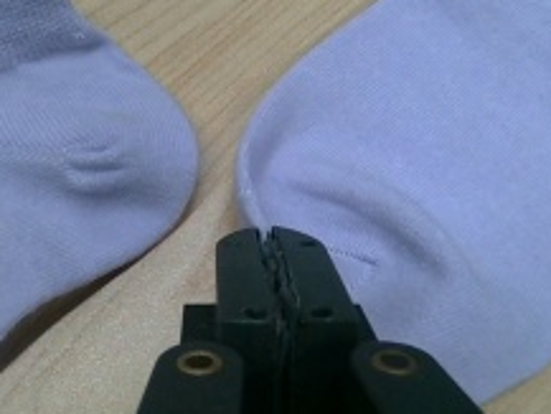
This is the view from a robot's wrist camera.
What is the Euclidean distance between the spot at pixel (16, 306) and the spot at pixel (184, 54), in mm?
The distance is about 72 mm.
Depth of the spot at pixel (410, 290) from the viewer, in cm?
Around 10.0 cm.
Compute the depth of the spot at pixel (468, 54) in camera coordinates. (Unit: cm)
Roughly 12.9 cm from the viewpoint.
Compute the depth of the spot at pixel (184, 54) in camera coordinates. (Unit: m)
I'd estimate 0.137 m.
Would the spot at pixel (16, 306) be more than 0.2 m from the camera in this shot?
Nope
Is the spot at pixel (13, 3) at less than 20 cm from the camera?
Yep
